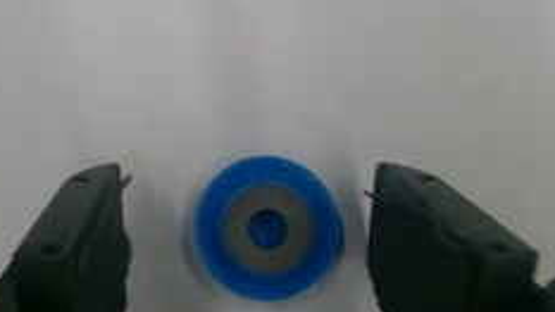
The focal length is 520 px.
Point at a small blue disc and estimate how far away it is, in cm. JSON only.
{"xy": [267, 215], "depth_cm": 10.7}
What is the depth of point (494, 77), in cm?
11.3
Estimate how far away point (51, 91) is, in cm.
11.5
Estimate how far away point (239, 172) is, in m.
0.107
